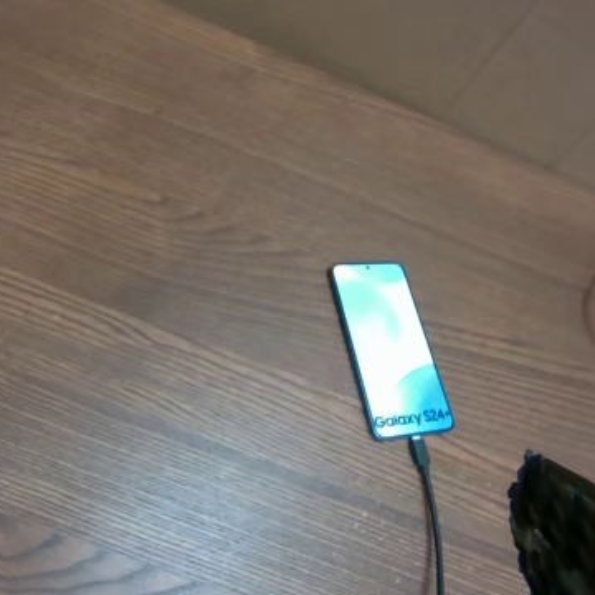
the phone from gripper fingertips ... 0.38m
